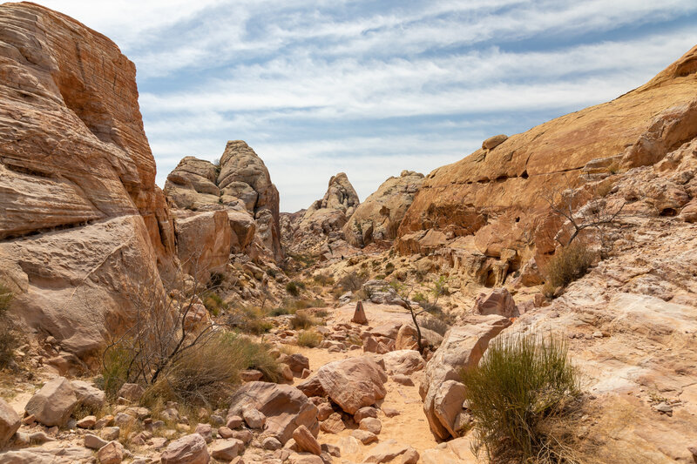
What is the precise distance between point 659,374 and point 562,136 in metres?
18.9

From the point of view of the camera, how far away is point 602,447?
3096 mm

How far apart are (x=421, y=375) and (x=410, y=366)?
47 centimetres

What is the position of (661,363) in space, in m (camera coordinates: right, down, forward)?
(3.25, 1.37, 3.98)

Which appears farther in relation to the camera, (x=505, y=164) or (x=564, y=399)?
(x=505, y=164)

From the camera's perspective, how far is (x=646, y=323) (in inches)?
186

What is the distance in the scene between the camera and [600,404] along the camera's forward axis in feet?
11.8

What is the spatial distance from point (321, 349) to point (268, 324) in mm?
2834

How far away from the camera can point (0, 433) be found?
2.82 m

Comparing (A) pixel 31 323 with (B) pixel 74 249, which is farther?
(B) pixel 74 249

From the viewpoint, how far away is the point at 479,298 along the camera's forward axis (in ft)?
35.4

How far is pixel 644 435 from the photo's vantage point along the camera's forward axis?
3.14 metres

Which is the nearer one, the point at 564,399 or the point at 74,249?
the point at 564,399

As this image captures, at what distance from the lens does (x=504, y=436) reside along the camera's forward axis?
370 cm

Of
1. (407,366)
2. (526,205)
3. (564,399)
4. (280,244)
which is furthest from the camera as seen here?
(280,244)

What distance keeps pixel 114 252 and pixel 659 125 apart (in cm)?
1402

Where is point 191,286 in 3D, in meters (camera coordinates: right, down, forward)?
(-4.44, 1.55, 10.81)

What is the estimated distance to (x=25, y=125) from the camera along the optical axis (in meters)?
6.39

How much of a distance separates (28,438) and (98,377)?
6.11ft

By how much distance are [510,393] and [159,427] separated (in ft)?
12.1

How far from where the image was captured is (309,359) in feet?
31.0

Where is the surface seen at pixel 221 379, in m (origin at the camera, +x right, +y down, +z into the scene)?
(-1.92, 2.23, 5.80)

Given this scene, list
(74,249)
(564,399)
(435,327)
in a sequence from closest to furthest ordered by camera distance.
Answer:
(564,399) < (74,249) < (435,327)
